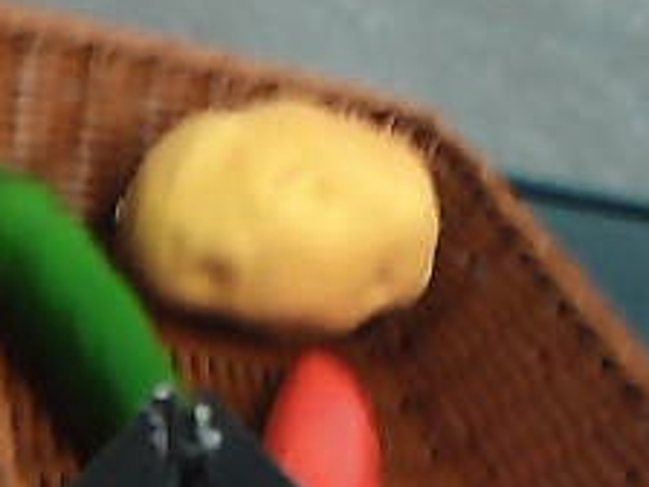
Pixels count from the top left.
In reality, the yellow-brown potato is 8.5 cm wide.
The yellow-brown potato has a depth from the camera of 32.8 cm.
